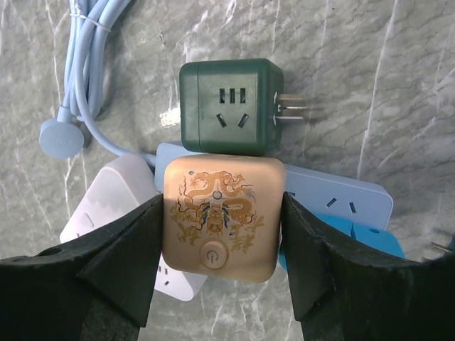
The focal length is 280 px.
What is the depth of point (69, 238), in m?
0.268
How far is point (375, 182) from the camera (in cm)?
20.0
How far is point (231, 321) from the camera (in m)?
0.269
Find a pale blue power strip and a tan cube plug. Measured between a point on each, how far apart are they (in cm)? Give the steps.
Pale blue power strip: at (356, 206), depth ≈ 18.3 cm
Tan cube plug: at (223, 199), depth ≈ 12.8 cm
Difference across the image ≈ 8.6 cm
Depth difference = 18.3 - 12.8 = 5.5 cm
Straight-line distance = sqrt(difference across the image^2 + depth difference^2) = sqrt(8.6^2 + 5.5^2) = 10.2 cm
